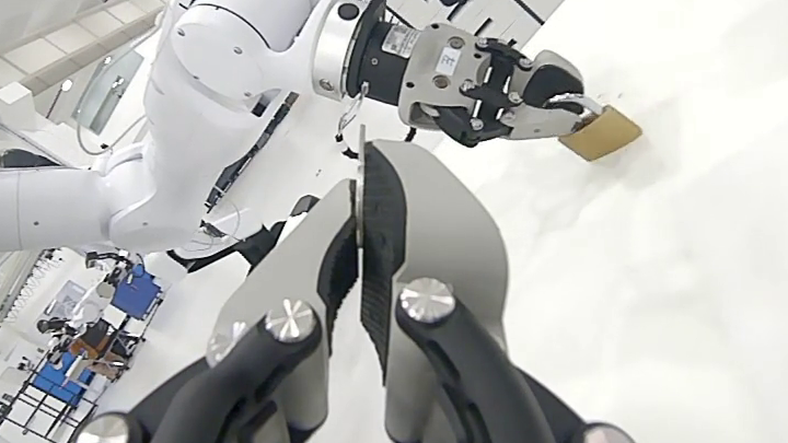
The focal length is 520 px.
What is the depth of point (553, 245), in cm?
36.6
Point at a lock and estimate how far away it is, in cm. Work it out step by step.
Position in the image: (607, 131)
Edges: (577, 154), (627, 118)
Apparent size = √((627 − 577)² + (154 − 118)²) = 62 px
Actual size ≈ 4.0 cm
Depth = focal length × actual size / apparent size = 520 × 4.0 / 62 = 33.5 cm
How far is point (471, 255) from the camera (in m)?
0.093
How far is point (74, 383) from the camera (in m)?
4.916
